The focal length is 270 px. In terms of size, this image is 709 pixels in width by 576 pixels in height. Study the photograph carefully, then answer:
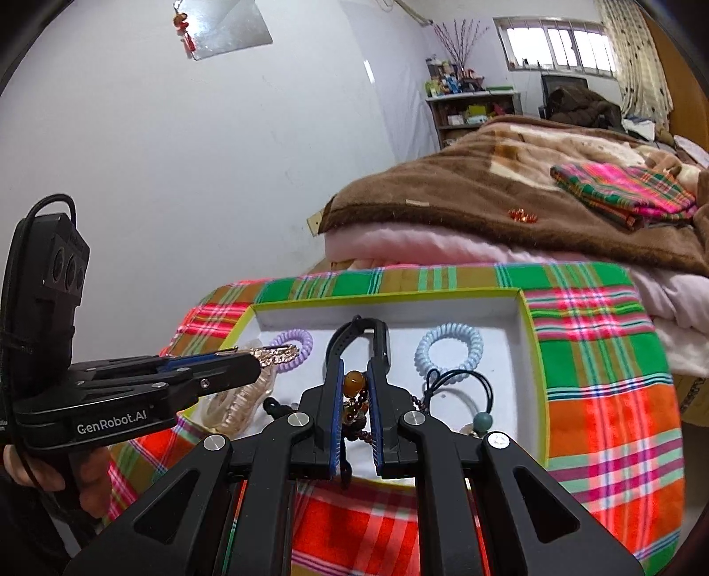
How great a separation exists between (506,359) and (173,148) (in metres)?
1.06

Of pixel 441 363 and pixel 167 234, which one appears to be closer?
pixel 441 363

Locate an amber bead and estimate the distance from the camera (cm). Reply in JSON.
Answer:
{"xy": [355, 382], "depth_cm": 11.3}

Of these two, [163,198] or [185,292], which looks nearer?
[163,198]

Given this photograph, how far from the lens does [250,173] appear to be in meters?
0.94

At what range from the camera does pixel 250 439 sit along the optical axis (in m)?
0.07

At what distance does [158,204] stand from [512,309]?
39.28 inches

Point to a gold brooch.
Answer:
[277,355]

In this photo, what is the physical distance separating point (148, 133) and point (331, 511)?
1.07 metres

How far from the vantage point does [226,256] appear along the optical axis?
961 millimetres

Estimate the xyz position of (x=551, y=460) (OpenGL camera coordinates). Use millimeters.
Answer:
(124, -102, -113)

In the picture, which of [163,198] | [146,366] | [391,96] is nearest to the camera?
[146,366]

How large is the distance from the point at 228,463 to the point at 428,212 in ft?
1.34

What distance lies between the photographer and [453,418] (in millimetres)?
164

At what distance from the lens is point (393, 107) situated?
1.45 m

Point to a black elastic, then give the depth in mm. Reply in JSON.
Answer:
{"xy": [465, 390], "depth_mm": 176}

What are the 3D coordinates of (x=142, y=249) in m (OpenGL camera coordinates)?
(-0.706, 0.162, -0.708)

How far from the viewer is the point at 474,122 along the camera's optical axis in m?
1.65

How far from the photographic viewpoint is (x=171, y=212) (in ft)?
2.49

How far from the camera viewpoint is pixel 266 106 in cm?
89.3
